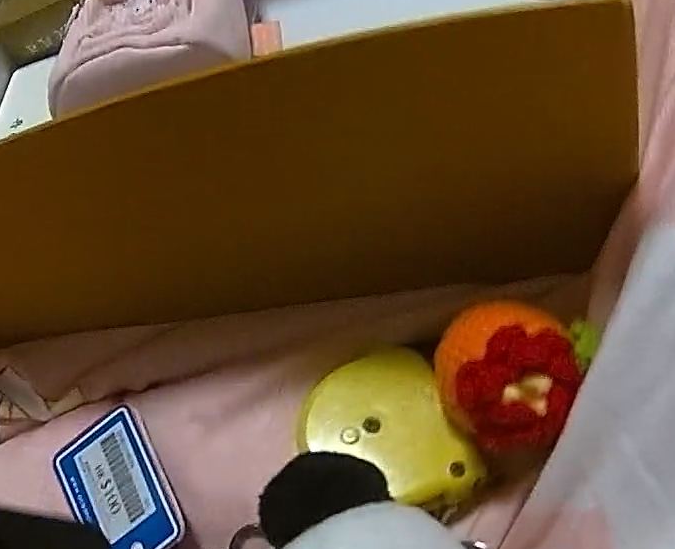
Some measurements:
Along the camera's viewing axis, the surface at column 352, row 83 is 6.9 inches out.
In terms of distance to the camera, between the surface at column 388, row 190 and the surface at column 433, row 300 the larger belongs to the surface at column 433, row 300.
From where the picture was taken, the surface at column 469, row 501 is about 8.5 inches away.
The camera is separated from the surface at column 478, row 243 by 9.1 inches.
The surface at column 309, row 118 sits 7.4 inches from the camera.
Judging by eye, the surface at column 20, row 442 is 11.0 inches from the camera.
